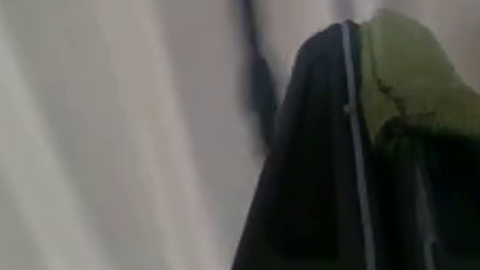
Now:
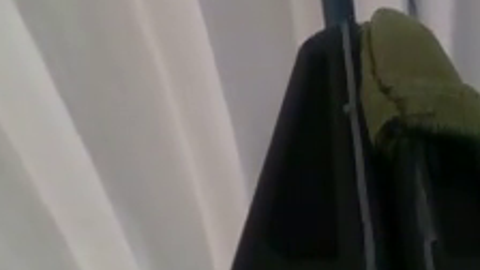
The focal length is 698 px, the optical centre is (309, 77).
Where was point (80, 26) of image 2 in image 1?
[53, 32]
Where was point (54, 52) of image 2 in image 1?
[29, 54]
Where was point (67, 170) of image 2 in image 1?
[36, 164]
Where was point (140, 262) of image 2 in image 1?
[100, 257]
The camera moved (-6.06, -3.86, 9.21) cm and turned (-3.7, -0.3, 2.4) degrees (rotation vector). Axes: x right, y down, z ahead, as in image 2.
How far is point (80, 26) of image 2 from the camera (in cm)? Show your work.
Match in image 1: (53, 32)
Lens distortion: small
Without the rotation = (53, 32) rotated by (3.7, 0.3, -2.4) degrees = (53, -3)
Disparity in y = -3 - 26 = -29 px
Pixels from centre = -3 - 77 = -80 px
Depth = (focal length × move down - pixels from centre × move ahead) / disparity = (698 × (-3.86) - (-80) × 9.21) / (-29) = (-2694.28 - (-736.8)) / (-29) = -1957.48 / (-29) = 67.5 cm
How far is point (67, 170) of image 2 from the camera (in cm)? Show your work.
Match in image 1: (36, 164)
Lens distortion: small
Without the rotation = (36, 164) rotated by (3.7, 0.3, -2.4) degrees = (45, 130)
Disparity in y = 130 - 170 = -40 px
Pixels from centre = 130 - 77 = 53 px
Depth = (focal length × move down - pixels from centre × move ahead) / disparity = (698 × (-3.86) - 53 × 9.21) / (-40) = (-2694.28 - 488.13) / (-40) = -3182.41 / (-40) = 79.6 cm
